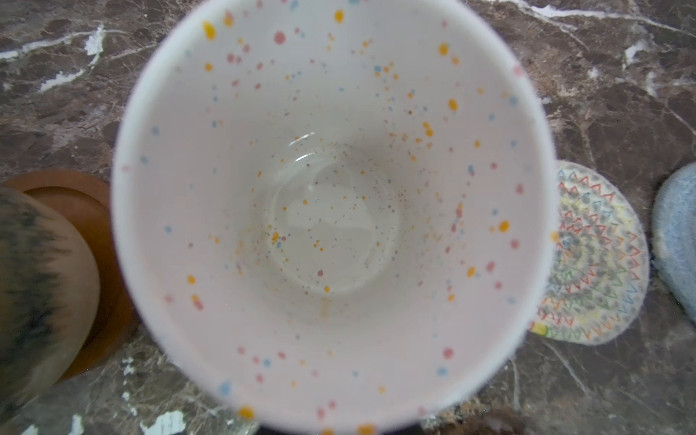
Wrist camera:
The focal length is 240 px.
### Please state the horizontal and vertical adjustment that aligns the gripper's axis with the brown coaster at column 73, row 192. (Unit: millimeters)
147 millimeters left / 38 millimeters up

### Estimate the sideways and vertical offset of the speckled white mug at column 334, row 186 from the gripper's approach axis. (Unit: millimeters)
1 millimeter left, 41 millimeters up

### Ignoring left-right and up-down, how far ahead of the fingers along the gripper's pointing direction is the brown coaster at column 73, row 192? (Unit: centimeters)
6.8 centimeters

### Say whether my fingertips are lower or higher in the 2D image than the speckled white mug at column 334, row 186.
lower

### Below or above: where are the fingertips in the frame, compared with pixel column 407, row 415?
above

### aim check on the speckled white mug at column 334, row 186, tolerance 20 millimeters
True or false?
false

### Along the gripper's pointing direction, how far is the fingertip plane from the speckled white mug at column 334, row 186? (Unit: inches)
2.7 inches

